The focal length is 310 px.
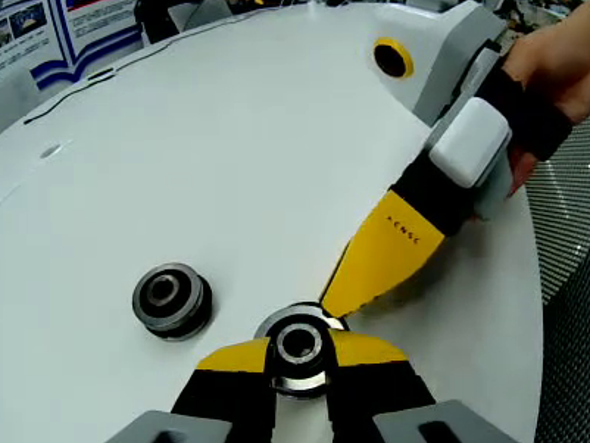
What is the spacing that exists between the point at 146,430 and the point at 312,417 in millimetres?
86

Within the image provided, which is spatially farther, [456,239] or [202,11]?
[202,11]

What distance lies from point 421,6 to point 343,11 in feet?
3.676

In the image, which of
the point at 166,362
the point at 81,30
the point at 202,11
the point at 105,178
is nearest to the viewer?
the point at 166,362

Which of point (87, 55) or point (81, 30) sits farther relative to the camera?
point (87, 55)

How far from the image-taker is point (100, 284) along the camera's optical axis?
7.16 inches

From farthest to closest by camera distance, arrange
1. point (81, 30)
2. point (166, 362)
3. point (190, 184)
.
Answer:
point (81, 30) → point (190, 184) → point (166, 362)

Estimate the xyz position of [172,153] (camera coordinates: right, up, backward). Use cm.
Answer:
(-12.5, 6.8, -29.6)

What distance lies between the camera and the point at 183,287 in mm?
153

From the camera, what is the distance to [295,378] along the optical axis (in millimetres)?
117

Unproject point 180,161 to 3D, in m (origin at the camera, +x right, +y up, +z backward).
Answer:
(-0.111, 0.057, -0.283)

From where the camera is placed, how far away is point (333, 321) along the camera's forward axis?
0.131 meters

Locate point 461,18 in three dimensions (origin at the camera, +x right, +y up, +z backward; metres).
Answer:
(0.084, 0.099, -0.114)

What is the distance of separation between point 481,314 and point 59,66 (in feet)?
8.096

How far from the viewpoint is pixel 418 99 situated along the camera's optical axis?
0.166 meters

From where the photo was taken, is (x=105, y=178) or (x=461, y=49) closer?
(x=461, y=49)

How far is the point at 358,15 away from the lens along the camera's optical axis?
2.898ft

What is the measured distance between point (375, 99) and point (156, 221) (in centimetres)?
27.1

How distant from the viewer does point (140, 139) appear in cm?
33.8

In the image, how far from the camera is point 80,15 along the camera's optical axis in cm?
145.4

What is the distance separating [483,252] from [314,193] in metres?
0.124

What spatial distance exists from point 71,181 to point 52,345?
0.215 m

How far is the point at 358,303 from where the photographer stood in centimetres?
11.8
